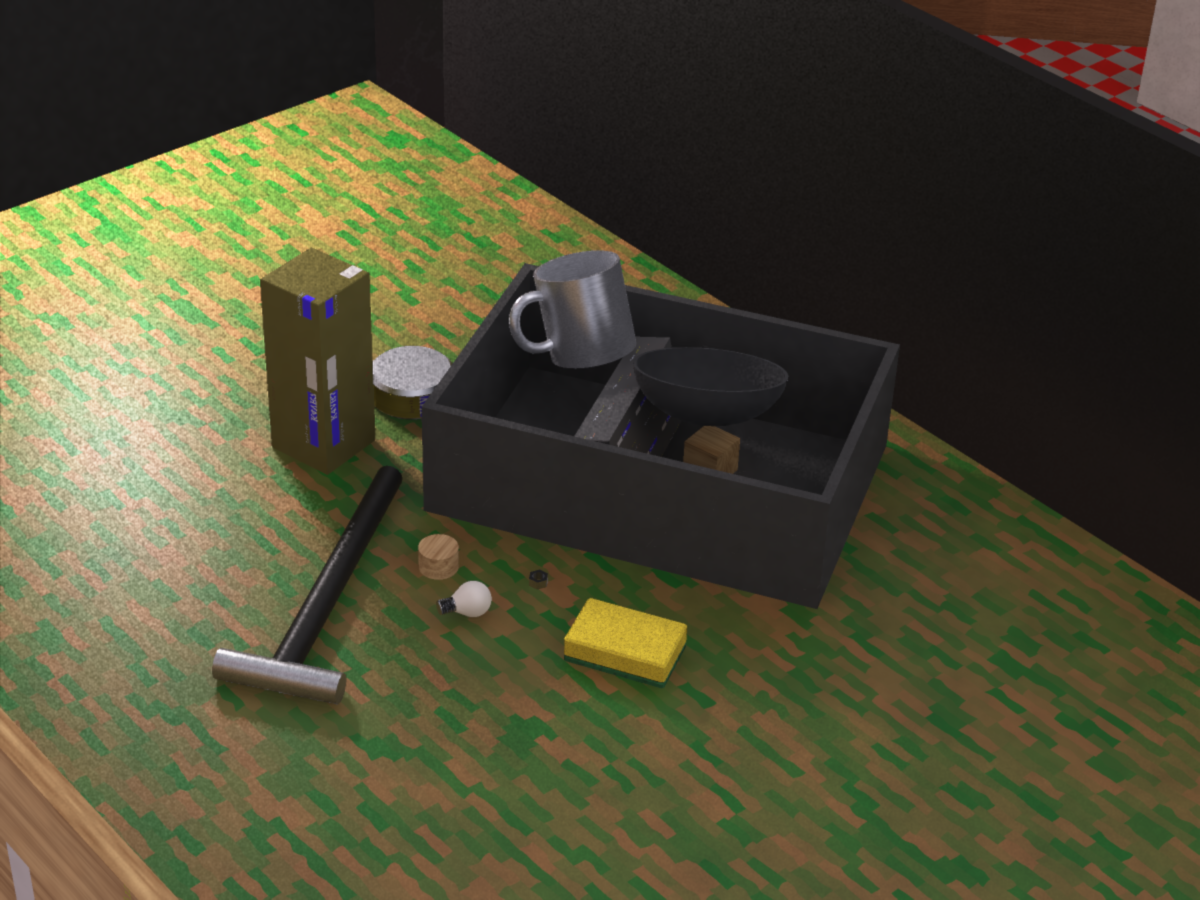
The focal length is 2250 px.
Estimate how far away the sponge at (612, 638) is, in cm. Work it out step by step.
Actual span ≈ 9.7 cm
Edges: (571, 627), (679, 657)
Span in the image = √((679 − 571)² + (657 − 627)²) = 112 px
Distance from the camera = focal length × actual span / span in the image = 2250 × 9.7 / 112 = 194.9 cm
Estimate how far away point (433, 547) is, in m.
2.023
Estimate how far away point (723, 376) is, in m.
2.142
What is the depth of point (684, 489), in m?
1.980
